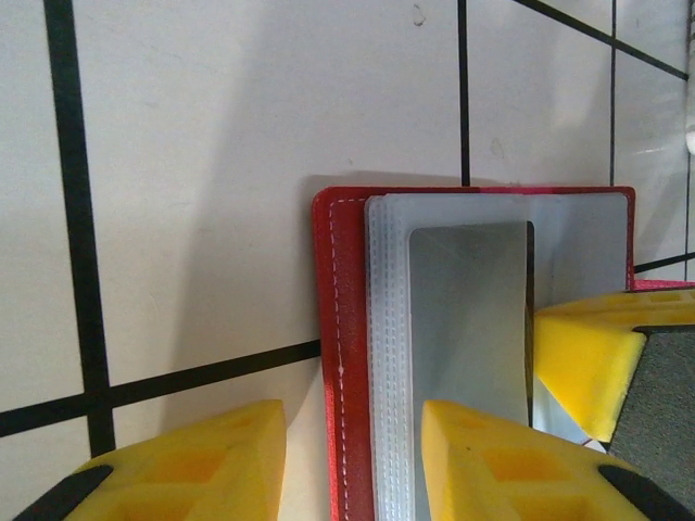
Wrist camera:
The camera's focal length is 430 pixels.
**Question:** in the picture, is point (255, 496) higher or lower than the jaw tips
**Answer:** lower

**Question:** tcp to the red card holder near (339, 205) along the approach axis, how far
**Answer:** 23 mm

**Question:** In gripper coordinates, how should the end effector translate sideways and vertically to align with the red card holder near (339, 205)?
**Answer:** 3 mm to the left / 41 mm up

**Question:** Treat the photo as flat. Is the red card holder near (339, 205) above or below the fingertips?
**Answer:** above

